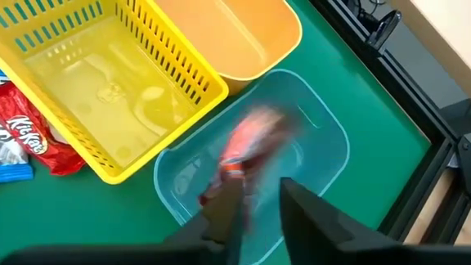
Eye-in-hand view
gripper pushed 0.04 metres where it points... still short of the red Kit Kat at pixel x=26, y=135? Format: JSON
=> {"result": true}
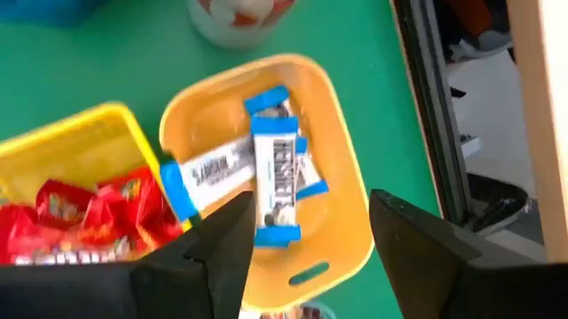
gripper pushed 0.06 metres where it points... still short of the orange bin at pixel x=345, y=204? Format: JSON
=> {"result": true}
